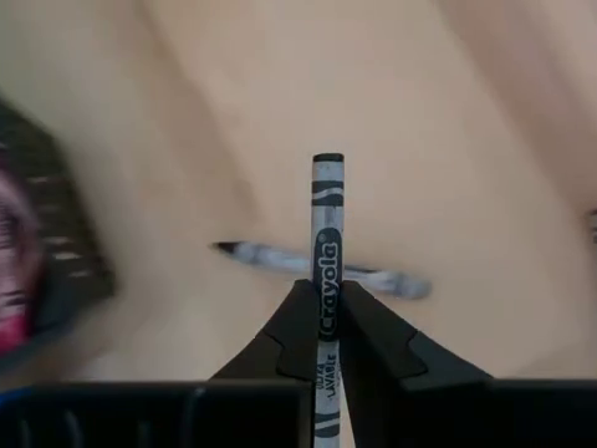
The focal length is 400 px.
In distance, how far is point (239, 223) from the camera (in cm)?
18.2

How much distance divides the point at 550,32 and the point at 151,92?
17.7 centimetres

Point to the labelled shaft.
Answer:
(328, 299)

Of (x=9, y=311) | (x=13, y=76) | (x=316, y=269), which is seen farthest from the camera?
(x=13, y=76)

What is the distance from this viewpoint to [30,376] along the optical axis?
7.63 inches

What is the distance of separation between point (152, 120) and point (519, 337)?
0.186m

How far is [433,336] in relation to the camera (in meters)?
0.165

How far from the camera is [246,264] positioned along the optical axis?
180mm

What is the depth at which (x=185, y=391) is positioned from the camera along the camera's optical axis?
0.035 m

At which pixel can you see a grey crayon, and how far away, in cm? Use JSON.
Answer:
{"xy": [328, 230], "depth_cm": 10.5}

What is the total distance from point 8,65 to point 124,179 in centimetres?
9.4

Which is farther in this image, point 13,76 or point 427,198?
point 13,76

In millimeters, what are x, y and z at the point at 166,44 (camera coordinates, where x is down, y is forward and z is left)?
(-87, 194, 64)

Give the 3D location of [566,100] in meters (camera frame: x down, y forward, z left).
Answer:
(-0.050, 0.163, -0.108)

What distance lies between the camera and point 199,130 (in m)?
0.188

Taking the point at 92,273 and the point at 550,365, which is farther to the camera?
the point at 92,273

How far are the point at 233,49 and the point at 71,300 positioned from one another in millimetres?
130

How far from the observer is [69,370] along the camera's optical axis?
191mm

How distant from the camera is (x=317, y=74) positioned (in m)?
0.180
